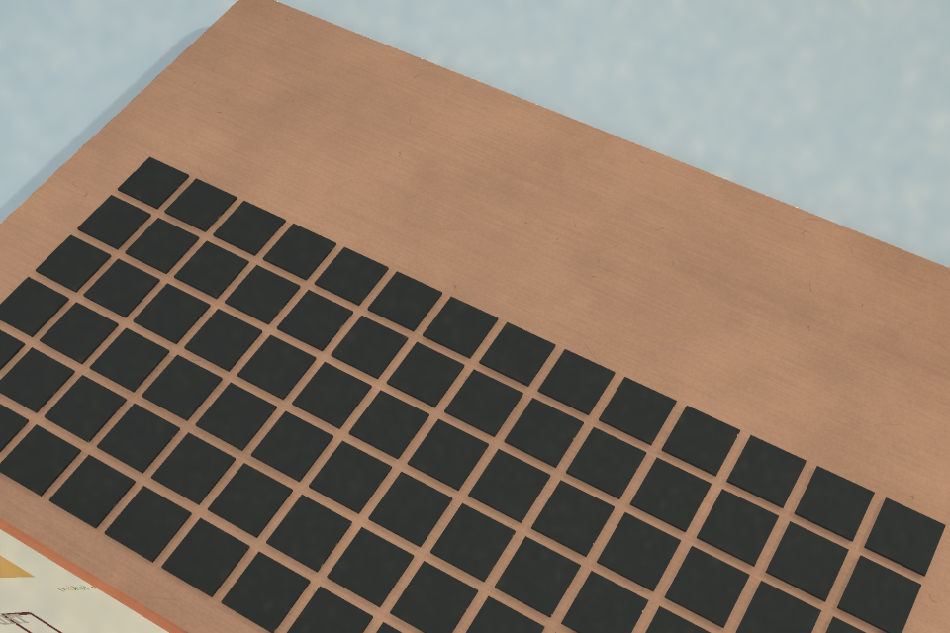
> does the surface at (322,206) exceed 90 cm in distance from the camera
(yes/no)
no
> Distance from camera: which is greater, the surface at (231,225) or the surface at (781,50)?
Looking at the surface at (231,225) and the surface at (781,50), the one further back is the surface at (781,50).
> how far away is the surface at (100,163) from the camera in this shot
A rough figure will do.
Seen from the camera, the surface at (100,163) lies at a depth of 40 cm.
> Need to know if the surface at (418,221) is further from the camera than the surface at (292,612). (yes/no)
yes
